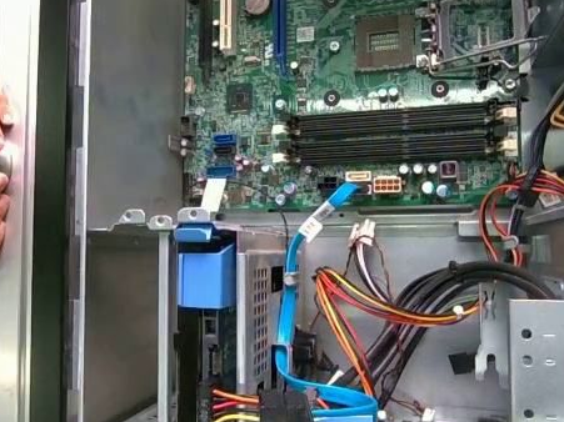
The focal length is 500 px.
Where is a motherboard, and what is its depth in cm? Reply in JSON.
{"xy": [315, 93], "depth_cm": 36.4}
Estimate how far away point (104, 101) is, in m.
0.305
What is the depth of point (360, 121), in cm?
34.7
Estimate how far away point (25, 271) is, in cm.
46.3
